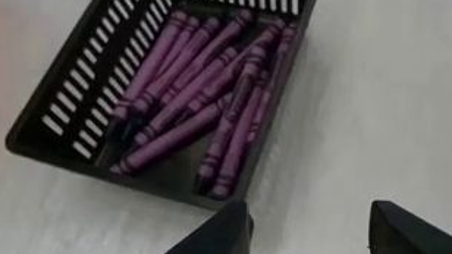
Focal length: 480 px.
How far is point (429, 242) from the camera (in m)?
0.082
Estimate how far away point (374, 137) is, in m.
0.253
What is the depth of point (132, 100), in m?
0.266
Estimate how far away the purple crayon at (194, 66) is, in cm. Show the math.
Real span ≈ 7.8 cm
Opposite edges: (160, 101), (248, 12)
Span in the image = √((248 − 160)² + (101 − 12)²) = 125 px
Depth = focal length × real span ÷ span in the image = 480 × 7.8 ÷ 125 = 30.0 cm
